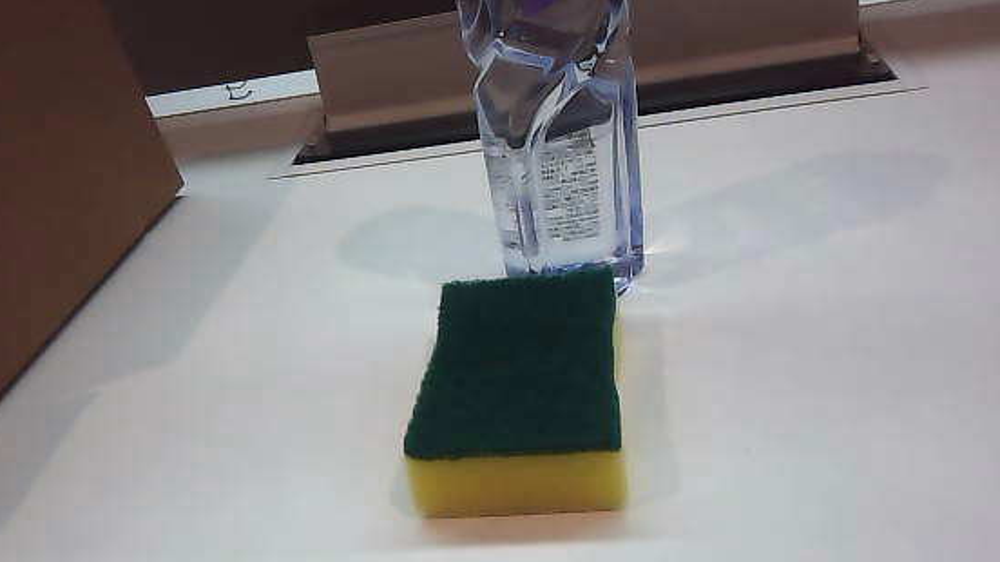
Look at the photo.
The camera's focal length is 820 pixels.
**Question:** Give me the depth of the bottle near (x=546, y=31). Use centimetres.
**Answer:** Depth: 28.6 cm.

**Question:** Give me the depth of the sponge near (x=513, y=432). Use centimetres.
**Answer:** Depth: 26.0 cm.

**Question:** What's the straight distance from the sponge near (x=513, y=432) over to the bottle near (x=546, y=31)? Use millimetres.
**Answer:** The distance is about 140 mm.

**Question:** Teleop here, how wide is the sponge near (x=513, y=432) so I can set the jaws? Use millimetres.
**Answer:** Probably around 66 mm.

